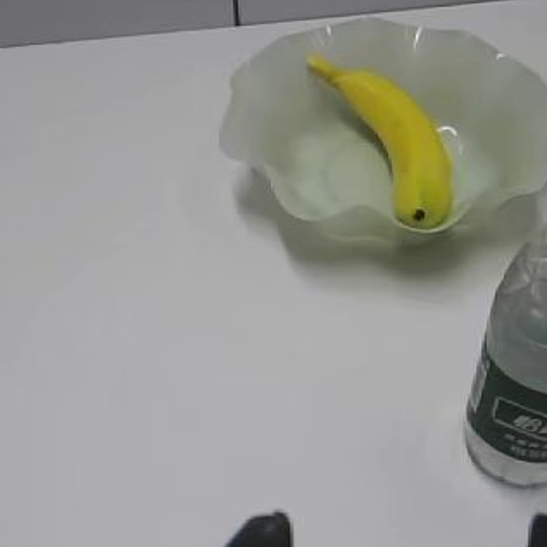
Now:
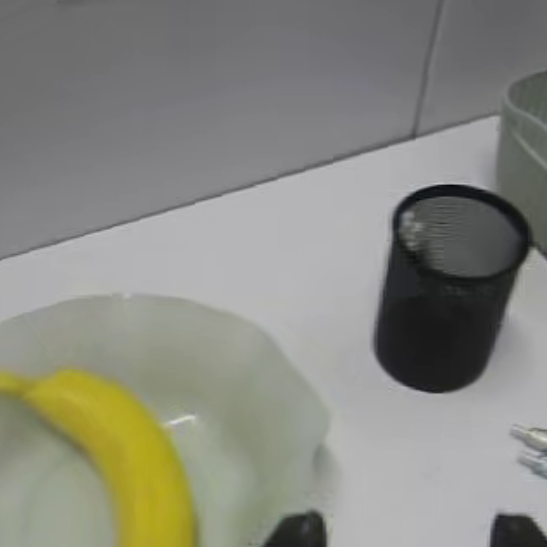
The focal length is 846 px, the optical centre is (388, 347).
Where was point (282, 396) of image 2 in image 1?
[532, 108]
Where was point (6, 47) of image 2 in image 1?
out of view
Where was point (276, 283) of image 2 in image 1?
[532, 65]
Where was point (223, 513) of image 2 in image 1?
[469, 194]
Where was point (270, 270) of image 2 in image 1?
[527, 55]
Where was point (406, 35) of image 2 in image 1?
out of view
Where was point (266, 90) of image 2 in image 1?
out of view
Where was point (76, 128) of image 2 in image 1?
out of view
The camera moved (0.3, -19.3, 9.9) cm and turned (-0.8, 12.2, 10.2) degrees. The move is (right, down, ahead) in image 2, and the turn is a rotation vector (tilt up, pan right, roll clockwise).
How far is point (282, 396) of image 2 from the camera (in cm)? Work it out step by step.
Match in image 1: (532, 108)
Lens distortion: small
With the camera's turn undone = (532, 108) rotated by (0.8, -12.2, -10.2) degrees = (306, 91)
Disparity in y = 91 − 396 = -305 px
Pixels from centre = 91 − 347 = -256 px
Depth = (focal length × move down − pixels from centre × move ahead) ÷ disparity = (846 × (-19.3) − (-256) × 9.9) ÷ (-305) = (-16327.8 − (-2534.4)) ÷ (-305) = -13793.4 ÷ (-305) = 45.2 cm
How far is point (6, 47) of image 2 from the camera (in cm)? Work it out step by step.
Match in image 1: out of view, so can't triangulate
Depth by eye ≈ 48.0 cm
